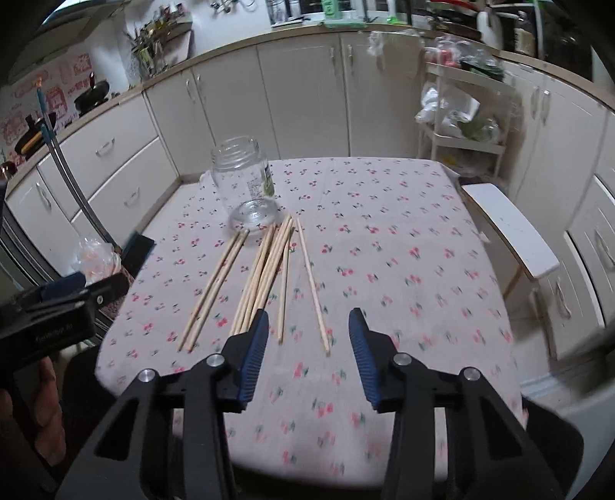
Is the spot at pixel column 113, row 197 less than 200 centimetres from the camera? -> yes
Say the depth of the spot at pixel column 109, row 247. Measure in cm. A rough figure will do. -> 58 centimetres
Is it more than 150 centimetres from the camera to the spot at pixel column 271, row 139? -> no
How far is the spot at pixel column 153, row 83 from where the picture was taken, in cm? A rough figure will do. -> 85 centimetres
